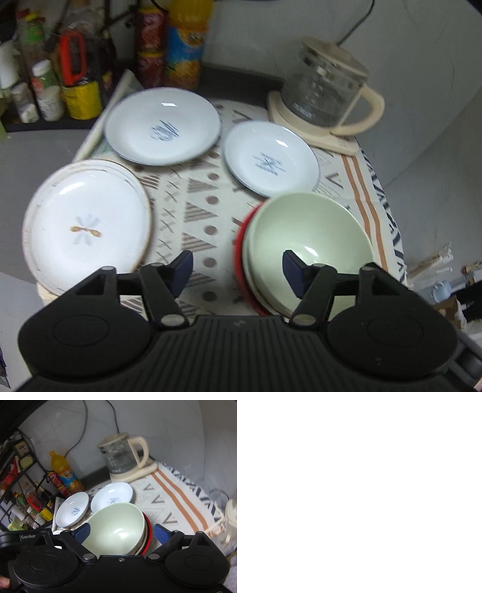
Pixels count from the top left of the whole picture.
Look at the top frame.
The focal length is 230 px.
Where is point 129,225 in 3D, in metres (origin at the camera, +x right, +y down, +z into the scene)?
(-0.140, 0.031, 0.263)

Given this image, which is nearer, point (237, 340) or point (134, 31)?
point (237, 340)

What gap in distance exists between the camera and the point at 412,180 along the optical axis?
803mm

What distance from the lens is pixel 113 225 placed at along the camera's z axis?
0.26 meters

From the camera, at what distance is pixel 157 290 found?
0.08 metres

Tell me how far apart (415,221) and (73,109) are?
3.991 feet

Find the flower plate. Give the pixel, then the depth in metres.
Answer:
[86,217], 0.255 metres

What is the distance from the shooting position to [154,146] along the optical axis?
1.137 ft

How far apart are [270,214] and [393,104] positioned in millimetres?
641

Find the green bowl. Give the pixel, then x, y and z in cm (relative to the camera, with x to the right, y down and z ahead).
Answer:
[307,238], at (8.7, 4.6, 27.4)

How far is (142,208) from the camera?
0.27 meters

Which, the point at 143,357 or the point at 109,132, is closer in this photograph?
the point at 143,357

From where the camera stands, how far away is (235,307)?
0.26 meters

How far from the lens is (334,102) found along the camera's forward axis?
1.172 feet

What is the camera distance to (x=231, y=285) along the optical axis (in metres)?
0.27

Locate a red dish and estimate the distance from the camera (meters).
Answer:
(238, 258), 0.210 meters

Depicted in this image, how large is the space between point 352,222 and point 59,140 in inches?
19.73

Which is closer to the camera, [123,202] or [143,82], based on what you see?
[123,202]

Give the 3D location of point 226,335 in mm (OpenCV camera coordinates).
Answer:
(-3, 36, 53)

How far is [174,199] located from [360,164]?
415mm
